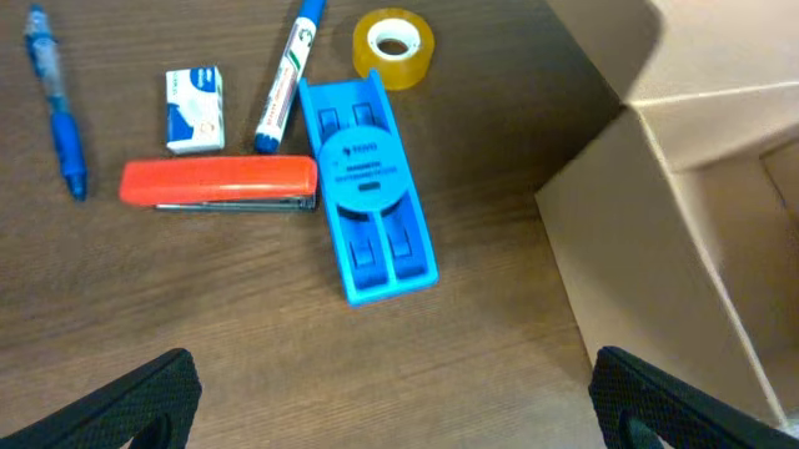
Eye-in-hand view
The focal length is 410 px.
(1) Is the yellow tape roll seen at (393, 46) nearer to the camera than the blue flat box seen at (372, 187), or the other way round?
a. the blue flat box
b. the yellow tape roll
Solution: a. the blue flat box
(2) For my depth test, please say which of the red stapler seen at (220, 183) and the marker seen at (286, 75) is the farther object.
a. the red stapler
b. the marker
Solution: b. the marker
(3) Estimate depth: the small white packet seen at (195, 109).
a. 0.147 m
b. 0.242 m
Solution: b. 0.242 m
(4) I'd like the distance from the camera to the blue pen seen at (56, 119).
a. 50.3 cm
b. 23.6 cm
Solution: b. 23.6 cm
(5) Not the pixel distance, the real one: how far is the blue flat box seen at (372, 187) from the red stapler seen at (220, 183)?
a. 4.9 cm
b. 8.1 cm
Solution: b. 8.1 cm
